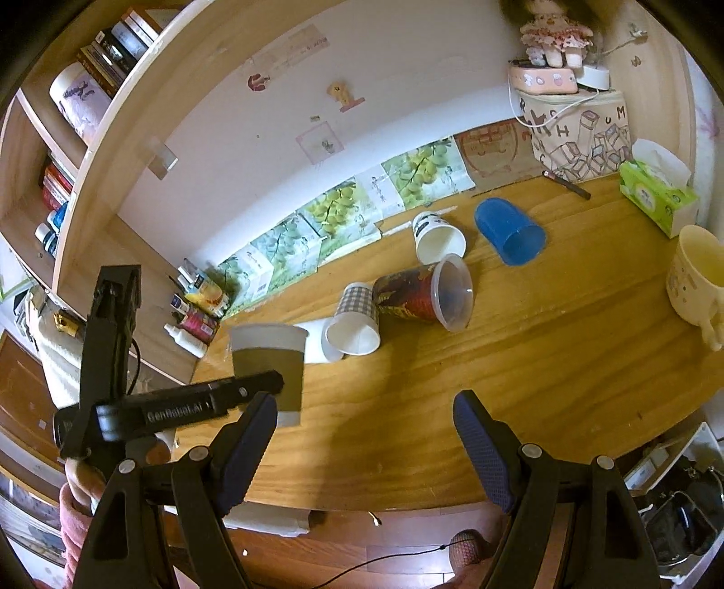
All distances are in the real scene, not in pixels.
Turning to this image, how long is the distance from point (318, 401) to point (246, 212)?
0.460m

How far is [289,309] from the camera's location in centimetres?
55.6

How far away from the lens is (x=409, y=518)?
838mm

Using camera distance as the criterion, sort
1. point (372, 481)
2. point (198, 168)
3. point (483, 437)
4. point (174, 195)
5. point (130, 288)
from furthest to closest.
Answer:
1. point (174, 195)
2. point (198, 168)
3. point (372, 481)
4. point (130, 288)
5. point (483, 437)

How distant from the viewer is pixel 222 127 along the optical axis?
40.5 cm

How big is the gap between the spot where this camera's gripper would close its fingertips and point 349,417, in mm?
237

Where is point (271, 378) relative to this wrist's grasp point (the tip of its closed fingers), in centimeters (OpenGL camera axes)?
(-6.8, -0.4, -5.7)

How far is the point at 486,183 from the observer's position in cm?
46.7

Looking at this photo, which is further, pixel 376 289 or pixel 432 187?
pixel 432 187

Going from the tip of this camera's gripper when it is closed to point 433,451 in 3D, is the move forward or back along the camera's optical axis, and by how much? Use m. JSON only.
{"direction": "forward", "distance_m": 0.141}

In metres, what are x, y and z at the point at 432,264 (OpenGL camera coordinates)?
(0.075, 0.063, -0.309)

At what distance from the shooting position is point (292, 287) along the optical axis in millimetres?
596

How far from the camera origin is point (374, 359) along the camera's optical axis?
379 millimetres

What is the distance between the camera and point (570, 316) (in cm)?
26.5

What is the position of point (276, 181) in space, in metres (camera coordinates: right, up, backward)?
(-0.192, 0.293, -0.518)

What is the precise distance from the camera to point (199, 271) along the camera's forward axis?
2.144ft

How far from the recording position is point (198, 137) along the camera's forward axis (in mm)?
410

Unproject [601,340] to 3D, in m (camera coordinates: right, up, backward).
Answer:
(0.261, -0.023, -0.229)

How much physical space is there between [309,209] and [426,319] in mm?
406

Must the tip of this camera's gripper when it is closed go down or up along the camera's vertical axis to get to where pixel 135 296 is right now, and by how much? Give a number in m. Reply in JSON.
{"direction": "up", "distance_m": 0.052}

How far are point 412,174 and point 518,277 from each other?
1.059ft

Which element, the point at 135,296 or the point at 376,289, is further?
the point at 376,289

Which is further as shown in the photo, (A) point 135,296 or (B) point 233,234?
(B) point 233,234

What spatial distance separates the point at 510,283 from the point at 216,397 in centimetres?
34.9

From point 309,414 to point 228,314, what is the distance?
18.48 inches

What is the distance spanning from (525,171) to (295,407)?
22.31 inches

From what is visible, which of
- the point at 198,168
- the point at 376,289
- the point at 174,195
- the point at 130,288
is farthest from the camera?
the point at 174,195
